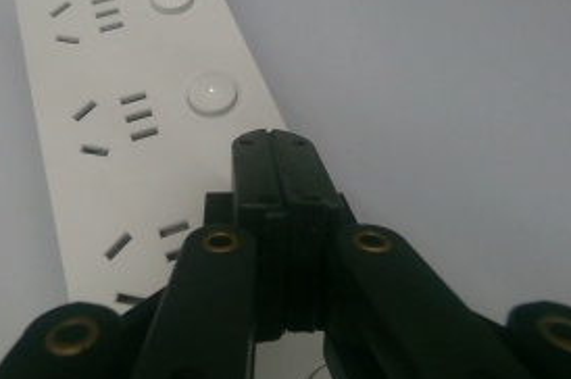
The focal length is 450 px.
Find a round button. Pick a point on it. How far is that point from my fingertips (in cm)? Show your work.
Where the fingertips would meet: pixel (256, 165), depth ≈ 11.2 cm
Round button: pixel (213, 92), depth ≈ 13.3 cm
Forward = object depth − fingertip depth = 13.3 − 11.2 = 2.1 cm
Right of the fingertips ≈ -1.1 cm
Down from the fingertips ≈ -2.0 cm
Total distance = √(forward² + right² + down²) = √(2.1² + (-1.1)² + (-2.0)²) = 3.1 cm
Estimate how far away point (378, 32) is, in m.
0.187
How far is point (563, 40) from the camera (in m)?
0.186
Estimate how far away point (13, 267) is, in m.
0.140
